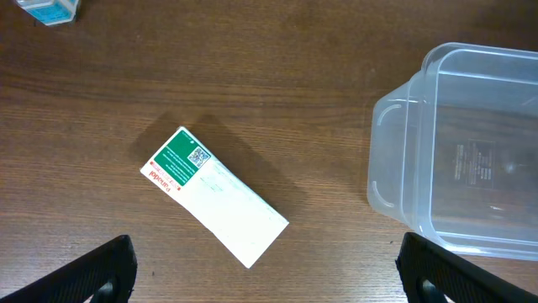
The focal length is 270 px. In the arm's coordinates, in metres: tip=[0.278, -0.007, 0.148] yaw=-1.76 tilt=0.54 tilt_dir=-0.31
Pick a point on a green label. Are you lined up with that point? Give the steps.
Green label: pixel (183, 156)
Where the gripper would land: (256, 206)
Error right in the image ≈ -0.061 m
Error up in the image ≈ 0.040 m
Image right, in the arm's axes = (cos(yaw), sin(yaw)) = (cos(-1.76), sin(-1.76)) = (-0.188, -0.982)
Image up, in the arm's axes = (-sin(yaw), cos(yaw)) = (0.982, -0.188)
Move = error right · image right + error up · image up = -0.061 · (-0.188, -0.982) + 0.040 · (0.982, -0.188) = (0.051, 0.052) m
New position = tip + move = (0.278, -0.007) + (0.051, 0.052) = (0.329, 0.045) m
Distance to move = √(0.051² + 0.052²) = 0.073 m
Lined up (within 0.02 m)? 0.073 ≥ 0.02, so no
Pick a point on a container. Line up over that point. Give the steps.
Container: pixel (452, 169)
Where the gripper would land: (256, 206)
Error right in the image ≈ 0.196 m
Error up in the image ≈ 0.033 m
Image right, in the arm's axes = (cos(yaw), sin(yaw)) = (cos(-1.76), sin(-1.76)) = (-0.188, -0.982)
Image up, in the arm's axes = (-sin(yaw), cos(yaw)) = (0.982, -0.188)
Move = error right · image right + error up · image up = 0.196 · (-0.188, -0.982) + 0.033 · (0.982, -0.188) = (-0.004, -0.199) m
New position = tip + move = (0.278, -0.007) + (-0.004, -0.199) = (0.274, -0.206) m
Distance to move = √((-0.004)² + (-0.199)²) = 0.199 m
Lined up before moving (within 0.02 m)? 0.199 ≥ 0.02, so no
